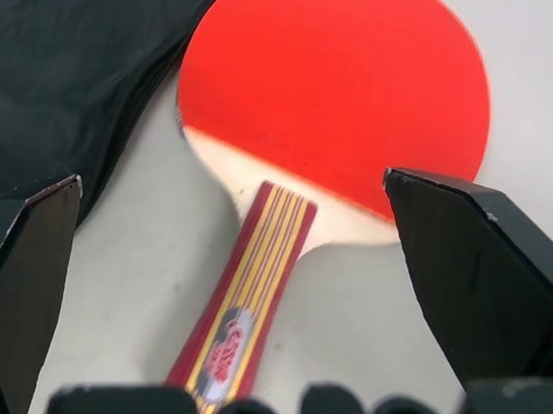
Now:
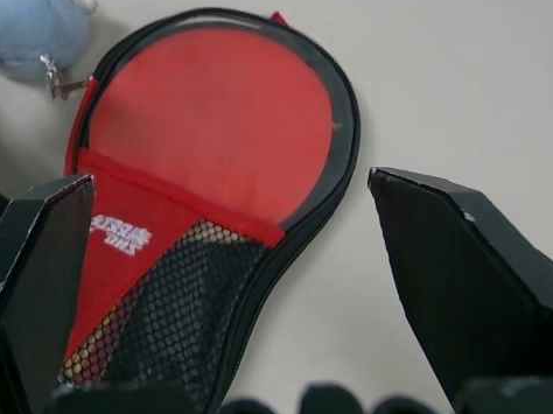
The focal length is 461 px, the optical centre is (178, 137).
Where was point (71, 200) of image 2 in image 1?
on the gripper
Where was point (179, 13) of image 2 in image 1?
out of view
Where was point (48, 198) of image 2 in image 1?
on the gripper
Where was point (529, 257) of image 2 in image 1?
on the gripper
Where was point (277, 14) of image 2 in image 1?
out of view
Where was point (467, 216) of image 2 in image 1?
on the gripper
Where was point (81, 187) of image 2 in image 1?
on the gripper
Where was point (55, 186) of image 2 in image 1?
on the gripper
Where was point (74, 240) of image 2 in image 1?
on the gripper
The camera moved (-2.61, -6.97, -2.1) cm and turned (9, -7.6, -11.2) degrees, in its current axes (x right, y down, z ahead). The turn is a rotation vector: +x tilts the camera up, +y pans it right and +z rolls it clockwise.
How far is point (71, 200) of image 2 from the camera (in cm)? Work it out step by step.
In image 1: it moves with the camera, so can't triangulate
Estimated depth ≈ 8.9 cm
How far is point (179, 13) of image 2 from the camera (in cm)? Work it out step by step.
In image 1: out of view, so can't triangulate
Estimated depth ≈ 32.8 cm
